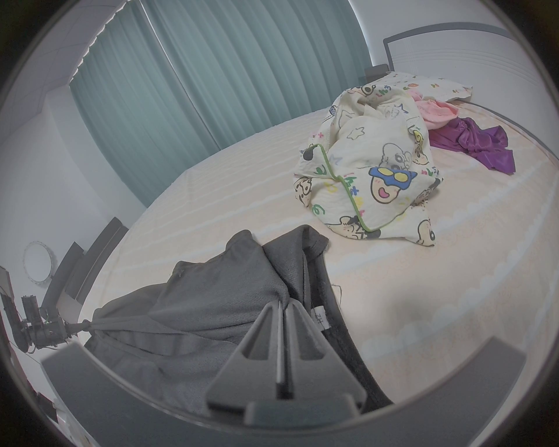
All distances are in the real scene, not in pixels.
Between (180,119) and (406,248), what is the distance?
6.278 feet

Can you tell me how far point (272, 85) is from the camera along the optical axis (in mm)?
1048

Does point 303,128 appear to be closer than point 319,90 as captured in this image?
Yes

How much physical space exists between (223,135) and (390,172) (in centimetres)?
162.9

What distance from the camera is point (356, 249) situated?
0.452ft

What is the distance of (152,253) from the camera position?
12.30 inches

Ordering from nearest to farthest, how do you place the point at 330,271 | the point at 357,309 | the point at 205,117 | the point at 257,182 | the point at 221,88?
the point at 357,309
the point at 330,271
the point at 257,182
the point at 221,88
the point at 205,117

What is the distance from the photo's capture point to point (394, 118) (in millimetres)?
127

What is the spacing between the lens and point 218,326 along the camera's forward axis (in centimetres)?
11.8

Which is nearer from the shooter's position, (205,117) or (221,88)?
(221,88)

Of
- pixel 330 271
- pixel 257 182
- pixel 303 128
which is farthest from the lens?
pixel 303 128

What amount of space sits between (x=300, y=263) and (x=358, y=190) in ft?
0.27

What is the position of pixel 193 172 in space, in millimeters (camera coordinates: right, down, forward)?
(-572, -344, 903)

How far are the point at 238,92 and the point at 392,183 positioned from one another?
1.57 m

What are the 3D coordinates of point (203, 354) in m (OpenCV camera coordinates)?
(-0.073, 0.126, 0.108)

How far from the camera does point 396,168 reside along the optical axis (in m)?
0.12

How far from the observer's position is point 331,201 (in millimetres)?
152

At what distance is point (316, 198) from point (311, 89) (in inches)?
59.75

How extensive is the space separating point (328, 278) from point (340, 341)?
0.05 m

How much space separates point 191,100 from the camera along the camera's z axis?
1.07m

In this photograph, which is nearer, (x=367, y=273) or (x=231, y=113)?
(x=367, y=273)

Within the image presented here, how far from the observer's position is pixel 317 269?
135mm

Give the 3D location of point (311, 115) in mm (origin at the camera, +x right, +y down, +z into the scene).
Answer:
(201, -667, 805)
